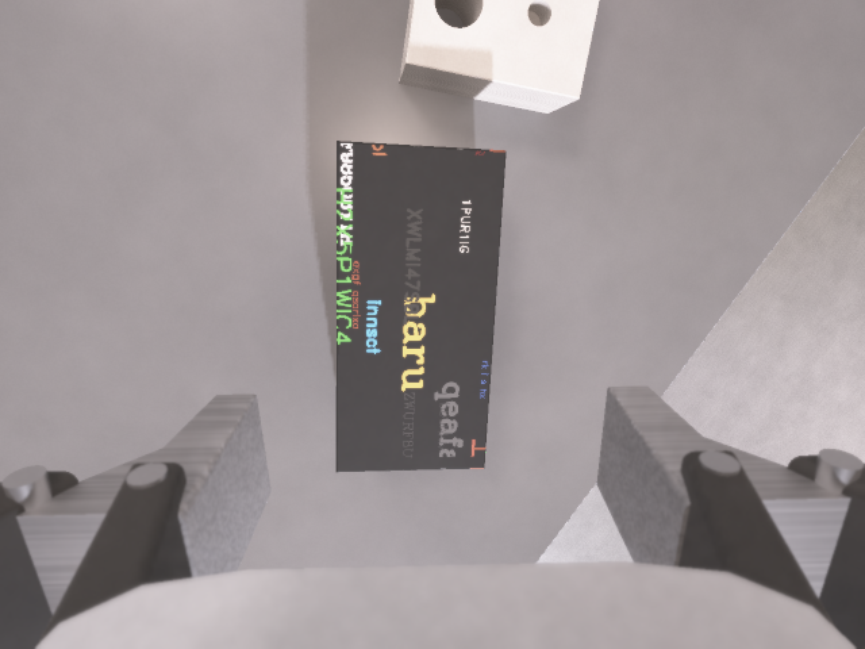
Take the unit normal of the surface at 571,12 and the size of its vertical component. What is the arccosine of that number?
0°
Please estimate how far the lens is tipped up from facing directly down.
15°
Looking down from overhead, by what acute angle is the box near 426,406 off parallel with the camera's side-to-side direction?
88°
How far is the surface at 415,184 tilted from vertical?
90°
